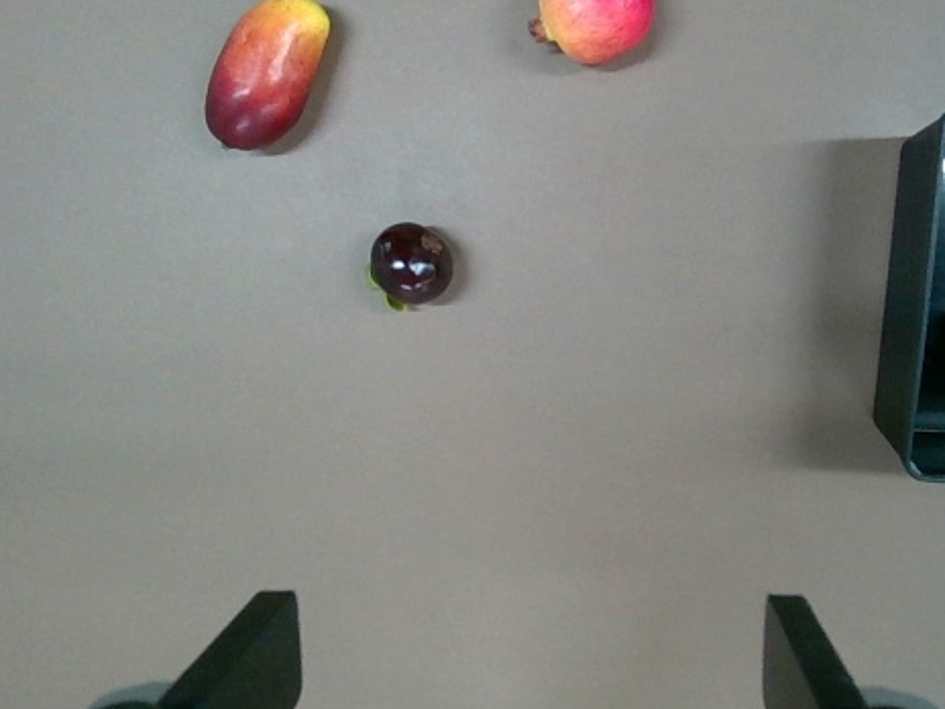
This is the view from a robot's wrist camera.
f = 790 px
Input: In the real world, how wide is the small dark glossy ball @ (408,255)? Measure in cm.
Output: 6.1 centimetres
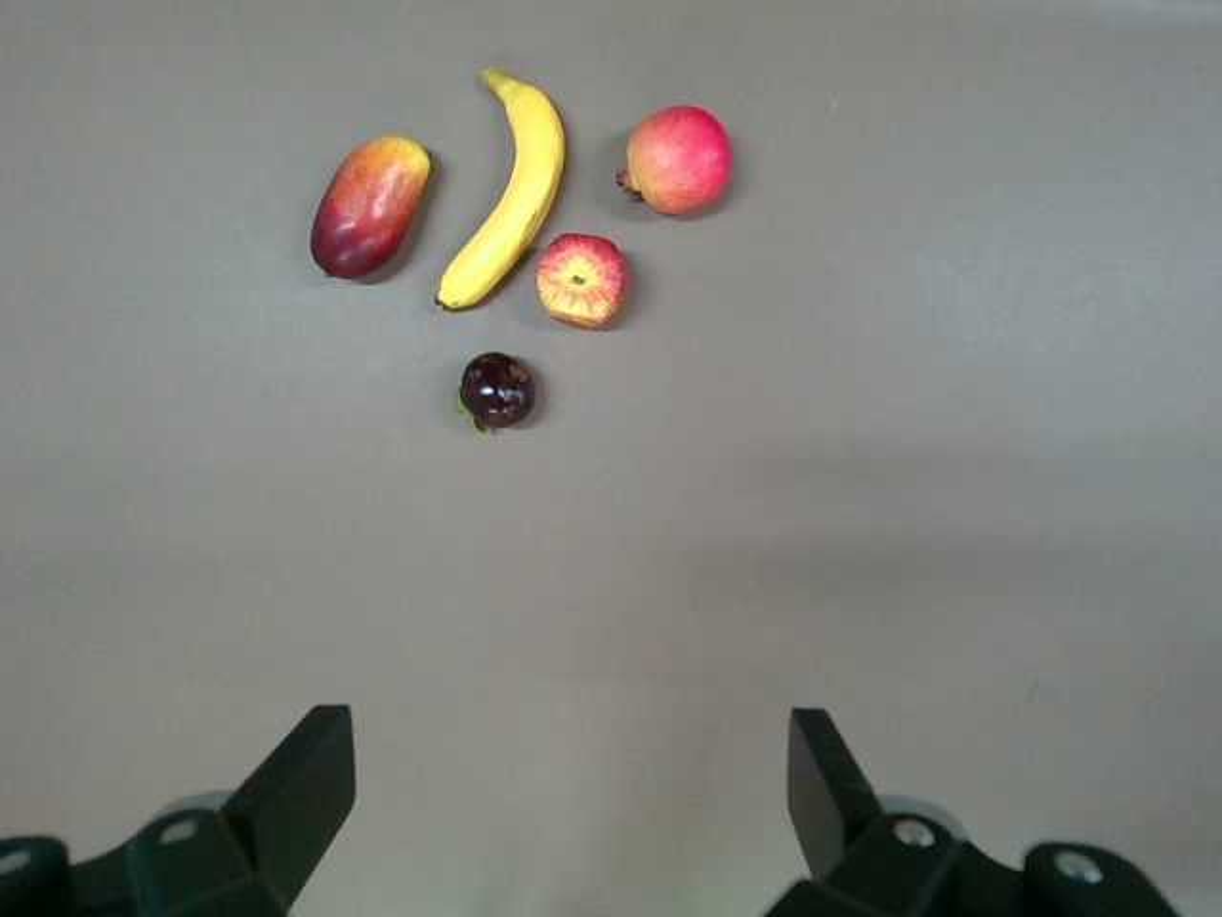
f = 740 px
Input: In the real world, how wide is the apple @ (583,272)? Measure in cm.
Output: 6.8 centimetres
